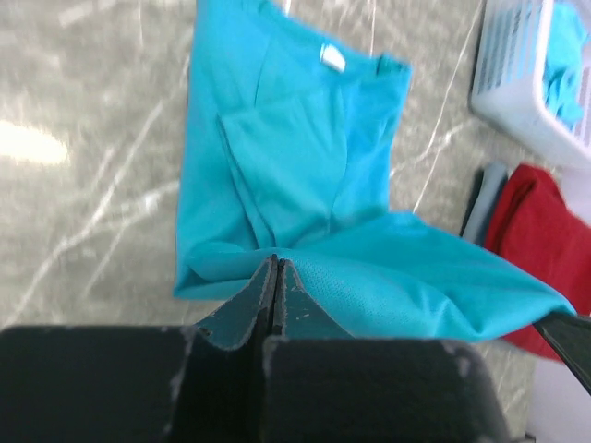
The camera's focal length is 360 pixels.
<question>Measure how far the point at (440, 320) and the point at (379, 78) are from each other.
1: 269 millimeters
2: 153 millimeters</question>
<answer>1: 269 millimeters</answer>
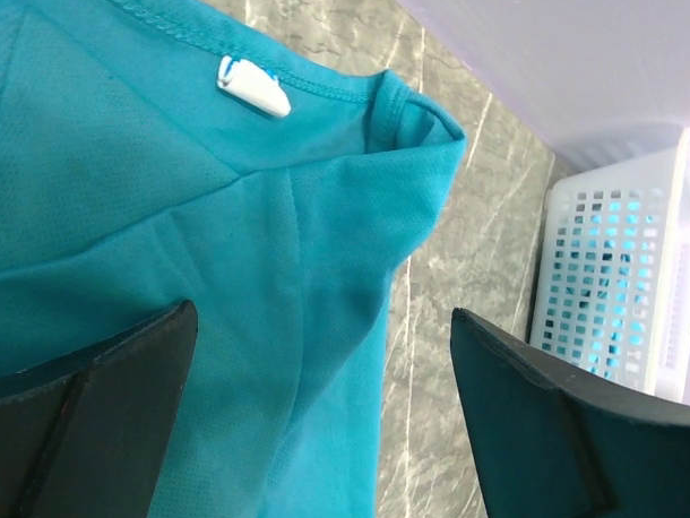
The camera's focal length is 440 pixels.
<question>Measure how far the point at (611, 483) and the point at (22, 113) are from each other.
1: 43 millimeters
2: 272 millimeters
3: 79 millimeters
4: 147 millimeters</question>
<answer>4: 147 millimeters</answer>
